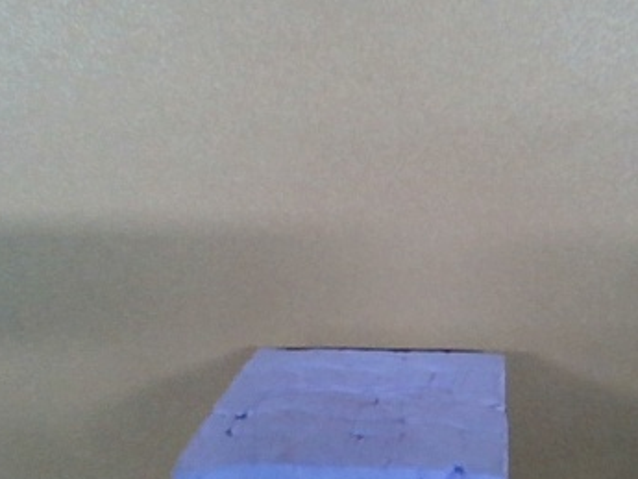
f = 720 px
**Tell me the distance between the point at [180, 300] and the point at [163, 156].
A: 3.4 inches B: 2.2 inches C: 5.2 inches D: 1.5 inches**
D

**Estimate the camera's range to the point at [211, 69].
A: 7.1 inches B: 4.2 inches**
A

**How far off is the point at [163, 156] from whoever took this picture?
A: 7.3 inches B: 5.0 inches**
A

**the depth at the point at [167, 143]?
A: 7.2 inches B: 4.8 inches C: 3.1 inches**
A

